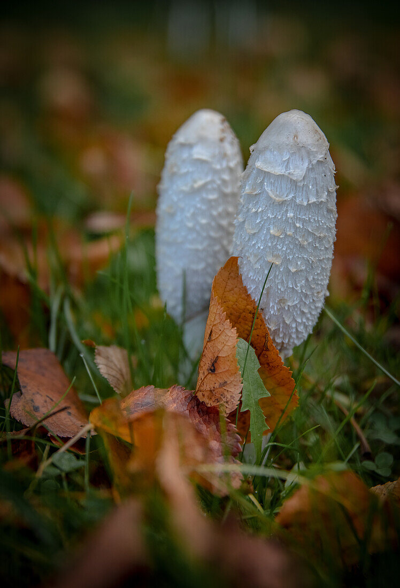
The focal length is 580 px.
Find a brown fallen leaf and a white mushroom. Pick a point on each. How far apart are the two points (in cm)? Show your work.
Brown fallen leaf: pixel (260, 343), depth: about 24.5 cm
White mushroom: pixel (287, 226), depth: about 23.4 cm
Offset across the image: about 5.0 cm
Depth offset = 24.5 - 23.4 = 1.1 cm
Total distance = sqrt(offset across the image^2 + depth offset^2) = sqrt(5.0^2 + 1.1^2) = 5.1 cm
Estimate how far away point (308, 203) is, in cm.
23.0
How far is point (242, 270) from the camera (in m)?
0.25
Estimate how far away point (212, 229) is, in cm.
28.3
